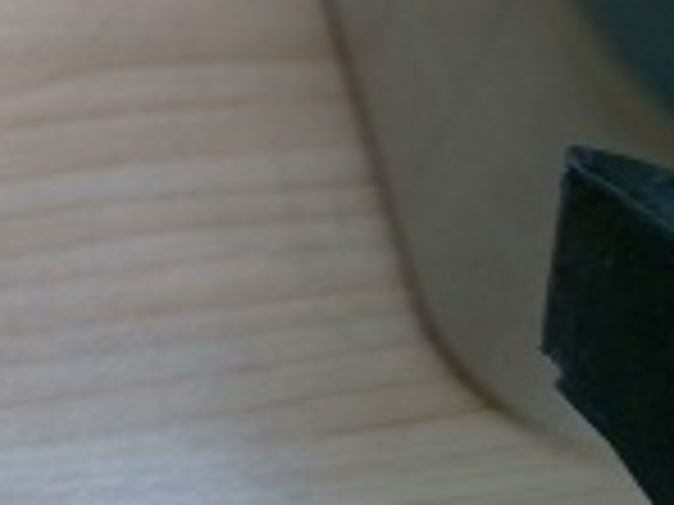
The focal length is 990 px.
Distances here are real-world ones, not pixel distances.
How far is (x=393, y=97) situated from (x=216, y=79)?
0.03 meters

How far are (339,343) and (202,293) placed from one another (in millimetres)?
23

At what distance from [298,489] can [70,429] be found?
0.04m

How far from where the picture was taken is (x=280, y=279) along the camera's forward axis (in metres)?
0.17

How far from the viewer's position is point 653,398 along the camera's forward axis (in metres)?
0.09

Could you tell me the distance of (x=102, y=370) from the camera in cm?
15.0

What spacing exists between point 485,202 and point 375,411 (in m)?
0.04

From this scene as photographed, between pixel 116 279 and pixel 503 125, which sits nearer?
pixel 503 125

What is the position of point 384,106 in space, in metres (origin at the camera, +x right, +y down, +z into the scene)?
(0.008, -0.026, 0.180)

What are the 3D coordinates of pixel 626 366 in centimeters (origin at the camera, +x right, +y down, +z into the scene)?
(2.5, 1.0, 9.4)

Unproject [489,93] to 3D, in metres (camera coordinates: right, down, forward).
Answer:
(0.019, -0.021, 0.131)

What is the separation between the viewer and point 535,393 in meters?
0.16

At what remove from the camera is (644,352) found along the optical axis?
3.62 inches

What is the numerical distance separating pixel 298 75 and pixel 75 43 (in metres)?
0.04

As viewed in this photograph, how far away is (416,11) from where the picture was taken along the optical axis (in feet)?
0.53

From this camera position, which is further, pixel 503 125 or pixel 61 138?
pixel 61 138

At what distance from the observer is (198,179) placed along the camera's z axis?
0.17 m

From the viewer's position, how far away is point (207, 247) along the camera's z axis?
16.6 cm

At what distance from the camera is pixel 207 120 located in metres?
0.18

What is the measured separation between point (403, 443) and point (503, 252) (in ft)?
0.13
